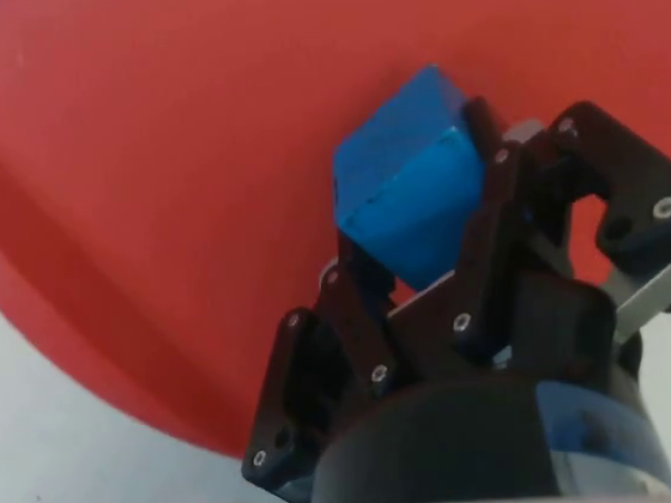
* **the tray floor at (x=180, y=128) camera distance (millimeters):** 298
* **the spot at pixel (x=219, y=398) distance from viewpoint (millimeters):** 370
* **the spot at pixel (x=126, y=37) depth value (millimeters):** 279
* **camera depth of the spot at pixel (x=479, y=76) (millimeters):** 286
